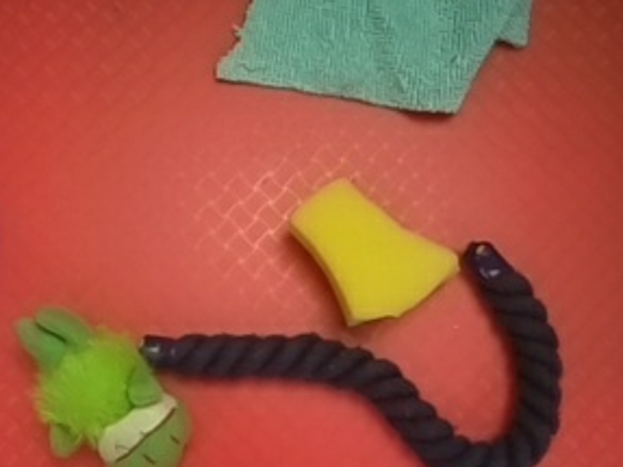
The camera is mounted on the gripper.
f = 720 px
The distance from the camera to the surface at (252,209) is 0.29 metres.
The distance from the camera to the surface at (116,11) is 0.30 metres.
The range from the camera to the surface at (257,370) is 0.27 metres.
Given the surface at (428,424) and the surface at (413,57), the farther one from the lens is the surface at (413,57).
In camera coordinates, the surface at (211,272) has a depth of 0.28 metres.
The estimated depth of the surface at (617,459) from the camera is 0.28 metres.
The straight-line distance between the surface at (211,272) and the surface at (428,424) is 0.10 metres.
